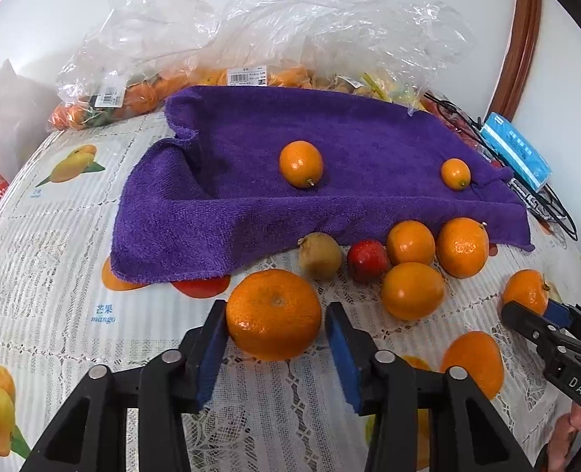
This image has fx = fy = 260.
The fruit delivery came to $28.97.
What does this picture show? A black gripper holds an orange fruit in front of a purple towel-lined area, with more small fruits scattered around and clear plastic bags of orange fruit behind.
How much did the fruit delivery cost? The fruit delivery cost $28.97.
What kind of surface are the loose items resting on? They are on a table with a pale covering printed with fruit.
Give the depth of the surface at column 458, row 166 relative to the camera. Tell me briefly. That's 218 mm.
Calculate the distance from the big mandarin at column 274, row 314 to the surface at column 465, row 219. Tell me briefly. I'd say 146 mm.
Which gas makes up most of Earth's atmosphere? Nitrogen
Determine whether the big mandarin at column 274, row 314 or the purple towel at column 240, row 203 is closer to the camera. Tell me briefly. The big mandarin sits closer.
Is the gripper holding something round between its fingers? Yes, it is.
